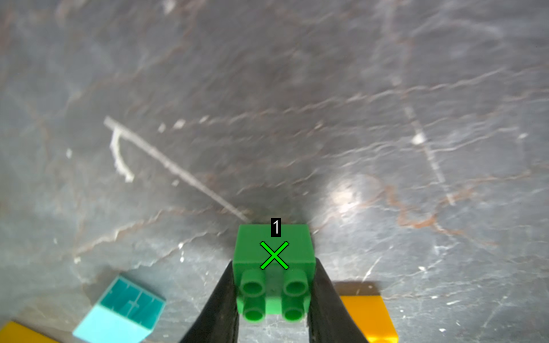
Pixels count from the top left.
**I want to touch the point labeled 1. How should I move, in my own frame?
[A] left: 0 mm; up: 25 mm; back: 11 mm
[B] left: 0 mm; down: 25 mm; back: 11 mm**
[A] left: 0 mm; up: 25 mm; back: 11 mm

